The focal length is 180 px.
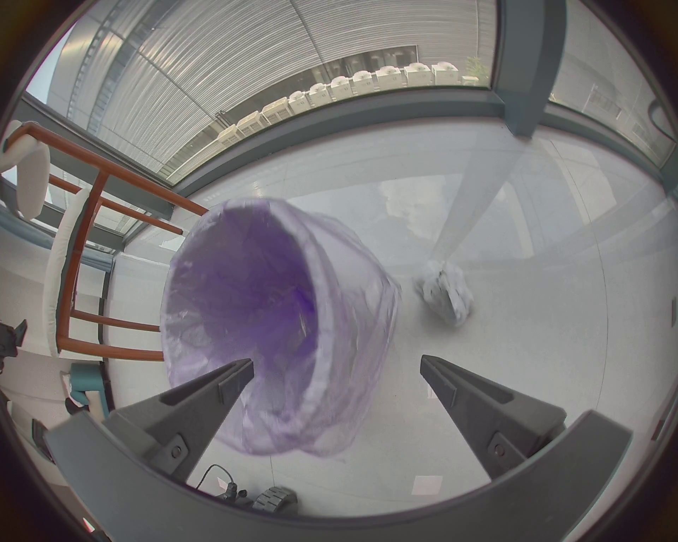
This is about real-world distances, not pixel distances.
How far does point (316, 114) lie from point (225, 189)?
1.304 feet

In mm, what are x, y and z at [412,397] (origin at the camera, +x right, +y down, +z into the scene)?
(126, 213, 261)

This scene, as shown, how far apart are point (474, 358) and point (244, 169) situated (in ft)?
2.628

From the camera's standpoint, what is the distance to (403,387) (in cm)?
27.1

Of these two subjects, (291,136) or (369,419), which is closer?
(369,419)

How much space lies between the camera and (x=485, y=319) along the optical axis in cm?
25.3

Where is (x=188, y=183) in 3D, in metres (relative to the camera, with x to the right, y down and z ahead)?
(-0.656, -0.385, 0.619)

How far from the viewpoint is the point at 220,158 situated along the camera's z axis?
0.552 m

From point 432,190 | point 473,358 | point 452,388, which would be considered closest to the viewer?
point 452,388

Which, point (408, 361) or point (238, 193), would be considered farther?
point (238, 193)

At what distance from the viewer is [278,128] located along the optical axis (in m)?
0.469

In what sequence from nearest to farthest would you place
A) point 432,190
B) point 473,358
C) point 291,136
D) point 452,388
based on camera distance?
point 452,388
point 473,358
point 432,190
point 291,136

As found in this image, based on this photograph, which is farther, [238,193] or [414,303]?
[238,193]

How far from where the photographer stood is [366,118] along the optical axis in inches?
15.43

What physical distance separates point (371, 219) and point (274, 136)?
1.340ft

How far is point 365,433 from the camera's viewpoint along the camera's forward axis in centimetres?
26.2

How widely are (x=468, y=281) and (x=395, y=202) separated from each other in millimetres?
204

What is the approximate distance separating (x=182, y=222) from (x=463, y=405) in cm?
97.8

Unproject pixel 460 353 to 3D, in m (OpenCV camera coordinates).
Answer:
(0.205, 0.137, 0.255)

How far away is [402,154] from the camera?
36.6 cm

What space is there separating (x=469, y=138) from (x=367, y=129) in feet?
0.858

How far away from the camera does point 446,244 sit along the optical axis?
301 mm

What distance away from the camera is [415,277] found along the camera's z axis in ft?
0.999
